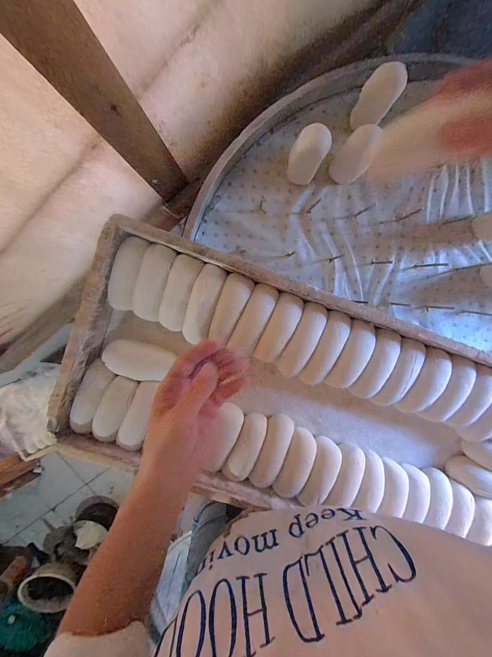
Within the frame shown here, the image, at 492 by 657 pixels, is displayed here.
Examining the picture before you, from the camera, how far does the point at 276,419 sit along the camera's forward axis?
0.353 m

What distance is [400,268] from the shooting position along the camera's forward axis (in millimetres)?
431

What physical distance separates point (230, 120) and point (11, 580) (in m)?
2.150

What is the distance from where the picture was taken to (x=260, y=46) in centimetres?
36.6

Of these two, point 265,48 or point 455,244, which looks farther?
point 455,244

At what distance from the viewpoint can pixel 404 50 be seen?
0.626 metres

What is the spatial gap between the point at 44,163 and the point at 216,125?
0.872 feet

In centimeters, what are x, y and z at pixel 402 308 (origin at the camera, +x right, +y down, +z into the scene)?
(27.0, -3.4, 43.7)

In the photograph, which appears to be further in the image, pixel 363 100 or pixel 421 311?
pixel 421 311

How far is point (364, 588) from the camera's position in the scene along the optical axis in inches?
7.41

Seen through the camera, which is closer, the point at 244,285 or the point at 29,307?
the point at 244,285

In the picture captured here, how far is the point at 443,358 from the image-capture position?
33.7cm

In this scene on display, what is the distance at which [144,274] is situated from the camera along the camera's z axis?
30.8 cm

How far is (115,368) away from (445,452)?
1.628 ft

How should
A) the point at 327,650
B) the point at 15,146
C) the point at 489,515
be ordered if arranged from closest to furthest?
the point at 327,650
the point at 15,146
the point at 489,515

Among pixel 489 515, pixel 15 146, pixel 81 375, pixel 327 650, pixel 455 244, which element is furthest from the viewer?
pixel 455 244

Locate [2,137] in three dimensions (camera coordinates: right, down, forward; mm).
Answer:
(-230, -180, 240)

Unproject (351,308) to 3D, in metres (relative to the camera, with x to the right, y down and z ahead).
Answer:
(0.128, -0.025, 0.308)

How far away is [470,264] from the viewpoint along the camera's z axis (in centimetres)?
42.3

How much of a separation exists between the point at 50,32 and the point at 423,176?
1.546ft

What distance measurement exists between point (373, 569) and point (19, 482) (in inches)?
71.07

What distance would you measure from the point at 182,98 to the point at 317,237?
0.888 ft

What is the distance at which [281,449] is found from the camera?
0.343m
